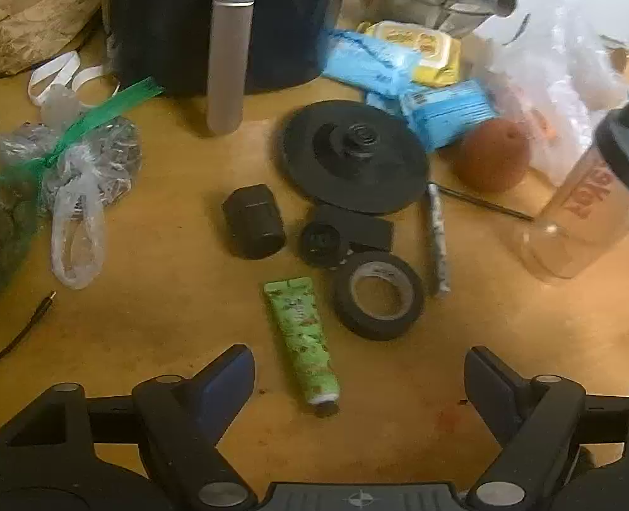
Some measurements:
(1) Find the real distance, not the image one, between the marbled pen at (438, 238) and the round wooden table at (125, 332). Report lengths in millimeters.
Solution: About 278mm
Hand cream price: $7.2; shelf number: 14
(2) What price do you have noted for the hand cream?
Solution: $7.2
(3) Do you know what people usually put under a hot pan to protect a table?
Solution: A trivet
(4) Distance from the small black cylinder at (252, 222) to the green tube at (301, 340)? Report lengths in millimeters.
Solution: About 97mm
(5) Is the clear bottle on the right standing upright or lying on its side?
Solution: Standing upright
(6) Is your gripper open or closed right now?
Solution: My gripper is open.
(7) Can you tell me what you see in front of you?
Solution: I see a cluttered wooden-coloured table with a green tube, a roll of black tape, a black disc, a patterned pen, plastic bags and a clear bottle, with my gripper's jaws at the bottom.
